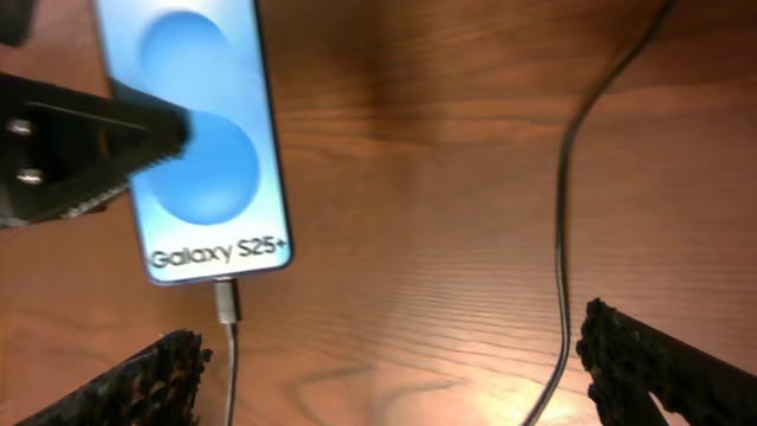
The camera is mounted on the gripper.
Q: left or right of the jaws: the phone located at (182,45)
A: left
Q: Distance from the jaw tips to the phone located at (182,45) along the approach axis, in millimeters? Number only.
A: 121
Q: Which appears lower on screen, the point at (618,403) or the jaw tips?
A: the point at (618,403)
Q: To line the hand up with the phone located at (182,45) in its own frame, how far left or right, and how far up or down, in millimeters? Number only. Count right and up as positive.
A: -90, 68
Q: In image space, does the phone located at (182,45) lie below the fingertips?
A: no
